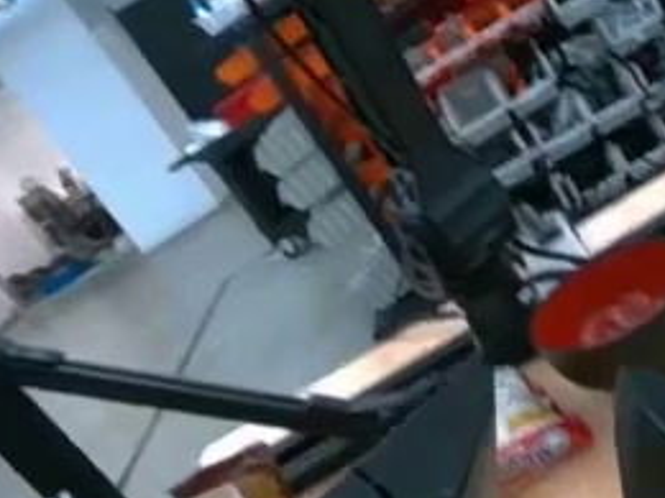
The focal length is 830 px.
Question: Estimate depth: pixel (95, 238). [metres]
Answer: 5.456 m.

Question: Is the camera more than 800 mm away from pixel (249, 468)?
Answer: No.

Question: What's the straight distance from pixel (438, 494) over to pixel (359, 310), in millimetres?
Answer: 3369 mm.

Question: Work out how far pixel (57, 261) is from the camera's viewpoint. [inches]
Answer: 214.7 in.

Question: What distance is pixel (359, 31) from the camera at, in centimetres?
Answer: 54.2 cm.

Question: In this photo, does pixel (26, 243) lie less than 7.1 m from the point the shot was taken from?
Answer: Yes.

